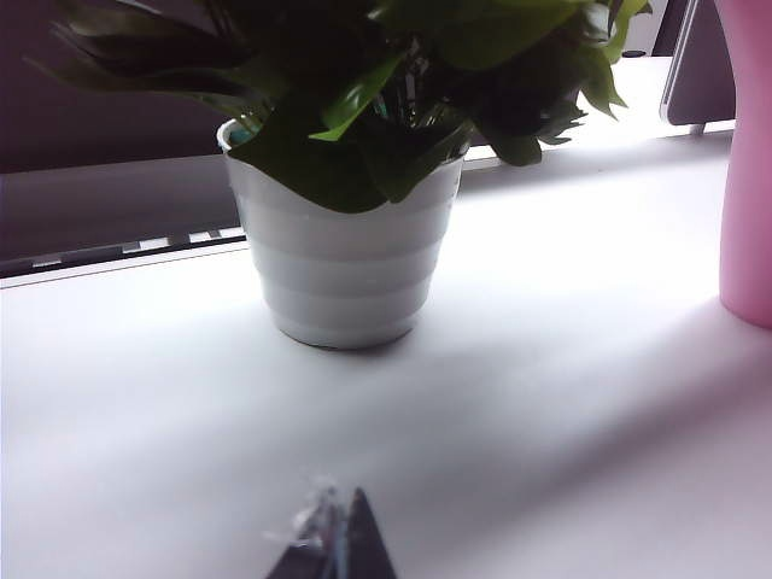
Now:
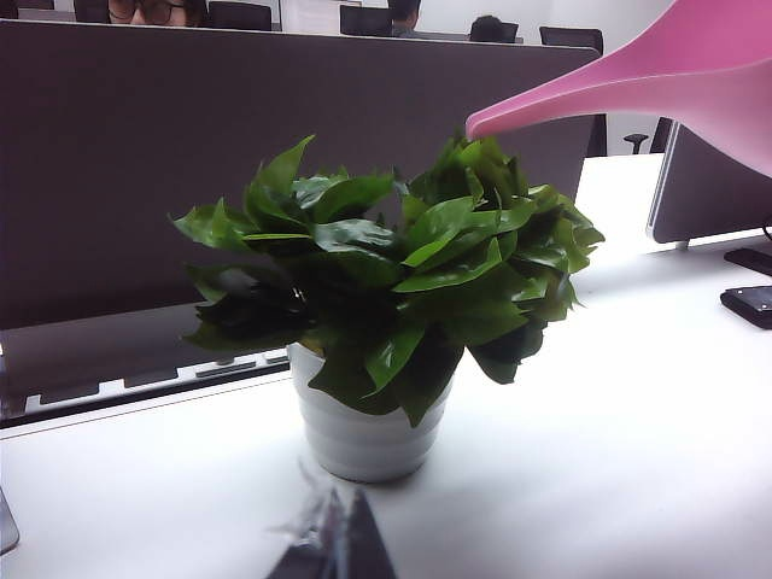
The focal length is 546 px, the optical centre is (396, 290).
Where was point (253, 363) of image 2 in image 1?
[209, 240]
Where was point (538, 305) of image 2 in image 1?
[577, 39]
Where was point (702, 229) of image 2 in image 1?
[719, 114]
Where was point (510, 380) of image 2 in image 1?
[530, 161]
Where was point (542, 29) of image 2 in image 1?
out of view
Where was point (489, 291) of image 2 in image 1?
out of view
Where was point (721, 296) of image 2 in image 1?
hidden
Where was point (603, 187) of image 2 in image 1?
hidden
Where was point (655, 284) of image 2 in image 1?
[671, 162]
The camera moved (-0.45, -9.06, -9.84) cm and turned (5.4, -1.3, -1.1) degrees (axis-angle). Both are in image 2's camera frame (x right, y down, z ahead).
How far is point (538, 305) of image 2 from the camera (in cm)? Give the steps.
Match in image 1: (577, 39)
Lens distortion: small
Without the rotation = (577, 39) rotated by (-5.4, 1.3, 1.1) degrees = (588, 101)
Parallax in y = 101 - 305 = -204 px
Pixels from centre = 101 - 290 = -189 px
Depth = (focal length * move down - pixels from centre * move ahead) / parallax = (546 * (-9.06) - (-189) * (-9.84)) / (-204) = (-4946.76 - 1859.76) / (-204) = -6806.52 / (-204) = 33.4 cm
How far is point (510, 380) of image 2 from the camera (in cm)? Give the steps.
Match in image 1: (530, 161)
Lens distortion: small
Without the rotation = (530, 161) rotated by (-5.4, 1.3, 1.1) degrees = (543, 216)
Parallax in y = 216 - 380 = -164 px
Pixels from centre = 216 - 290 = -74 px
Depth = (focal length * move down - pixels from centre * move ahead) / parallax = (546 * (-9.06) - (-74) * (-9.84)) / (-164) = (-4946.76 - 728.16) / (-164) = -5674.92 / (-164) = 34.6 cm
